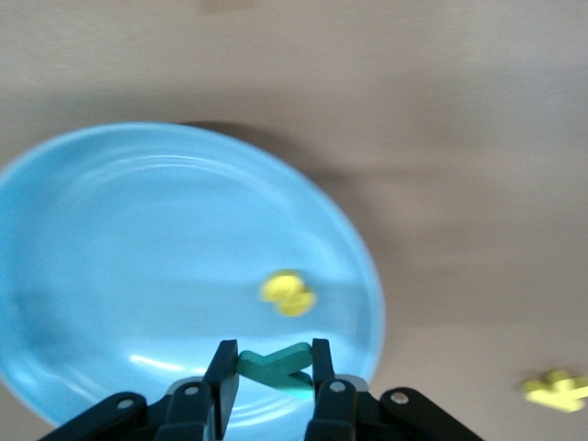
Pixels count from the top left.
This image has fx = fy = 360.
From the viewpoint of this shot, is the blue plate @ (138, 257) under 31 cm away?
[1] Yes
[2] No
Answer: 1
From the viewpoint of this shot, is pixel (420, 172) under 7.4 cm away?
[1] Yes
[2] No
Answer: 2
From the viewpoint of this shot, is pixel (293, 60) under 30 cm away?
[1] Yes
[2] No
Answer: 1
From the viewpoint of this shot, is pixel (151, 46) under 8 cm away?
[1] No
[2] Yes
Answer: 1
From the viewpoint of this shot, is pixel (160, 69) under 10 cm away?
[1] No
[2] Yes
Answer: 1
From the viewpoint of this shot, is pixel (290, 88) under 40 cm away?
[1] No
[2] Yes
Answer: 2
